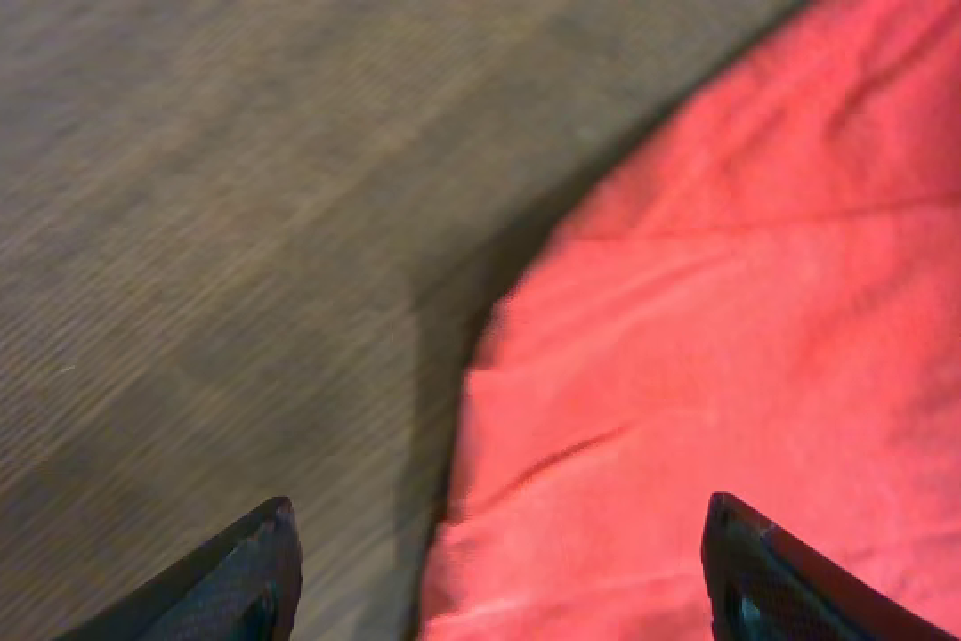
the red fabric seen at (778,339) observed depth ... 17 cm
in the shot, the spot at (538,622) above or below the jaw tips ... below
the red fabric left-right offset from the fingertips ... right 8 cm
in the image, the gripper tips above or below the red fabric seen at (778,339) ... below
